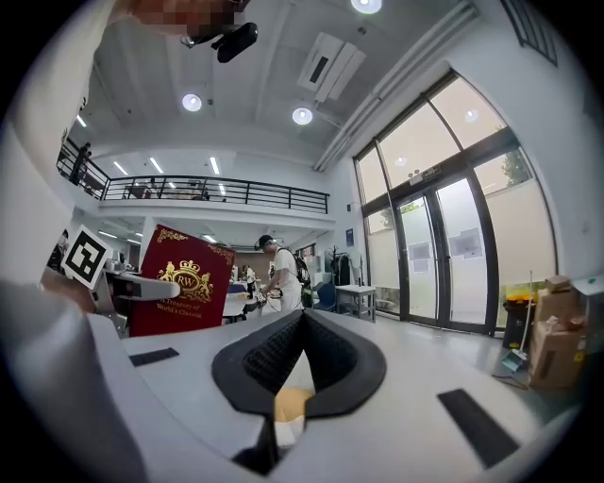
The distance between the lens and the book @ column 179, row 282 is 0.6 ft.
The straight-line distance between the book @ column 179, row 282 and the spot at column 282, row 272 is 5.0 ft.
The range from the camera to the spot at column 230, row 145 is 12.6 ft.
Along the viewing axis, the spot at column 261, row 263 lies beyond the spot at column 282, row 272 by 17.7 ft.
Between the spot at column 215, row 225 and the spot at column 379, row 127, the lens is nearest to the spot at column 379, row 127.
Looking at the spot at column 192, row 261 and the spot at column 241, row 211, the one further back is the spot at column 241, row 211.
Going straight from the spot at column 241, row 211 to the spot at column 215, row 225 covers 5.3 ft.
